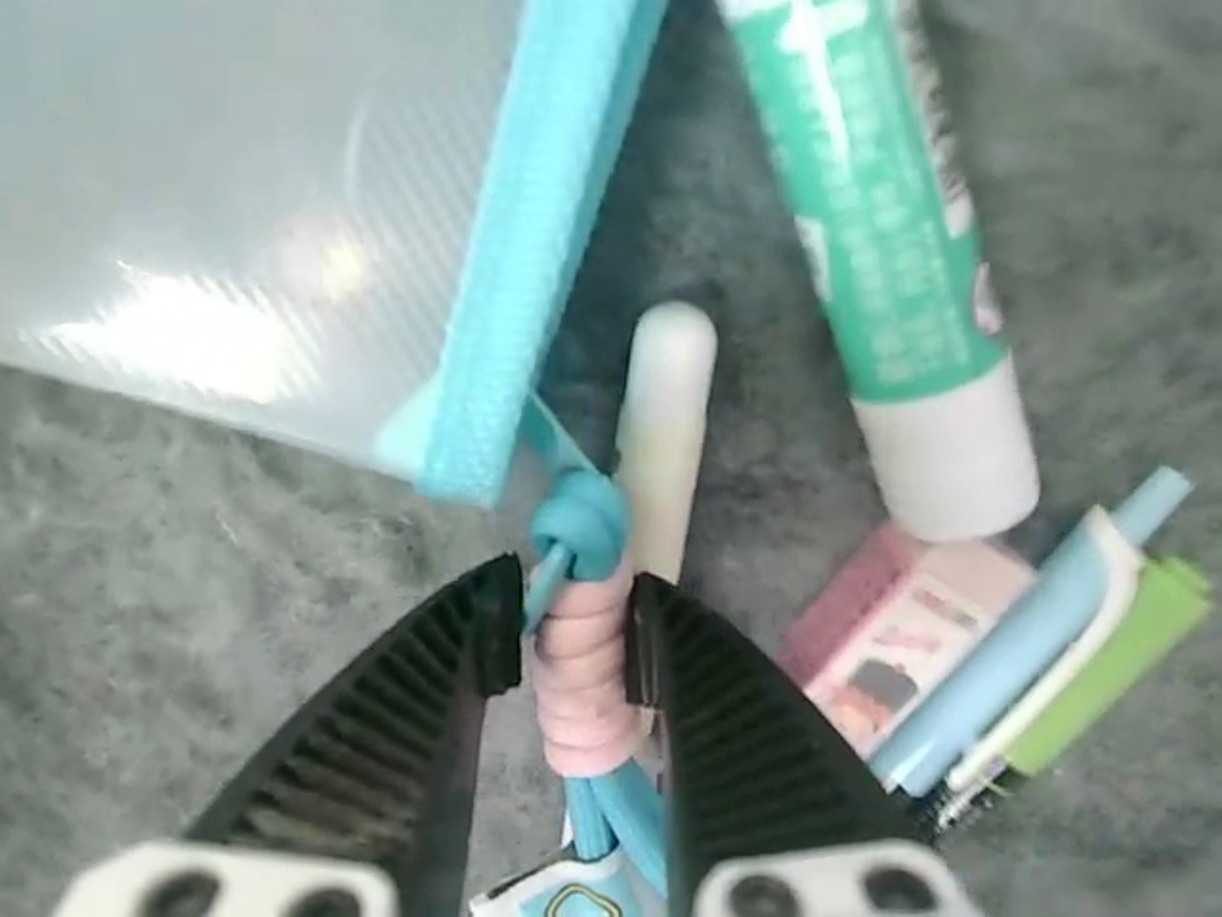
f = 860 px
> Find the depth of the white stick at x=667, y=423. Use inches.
4.6 in, roughly.
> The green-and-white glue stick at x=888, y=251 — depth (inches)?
About 4.0 in.
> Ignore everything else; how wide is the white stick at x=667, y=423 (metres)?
About 0.012 m, judging by the image.
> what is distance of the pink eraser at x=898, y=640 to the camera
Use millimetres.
About 123 mm from the camera.
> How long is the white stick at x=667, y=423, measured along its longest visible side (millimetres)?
Probably 37 mm.
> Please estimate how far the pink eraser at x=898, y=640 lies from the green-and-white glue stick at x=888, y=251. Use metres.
Approximately 0.055 m.
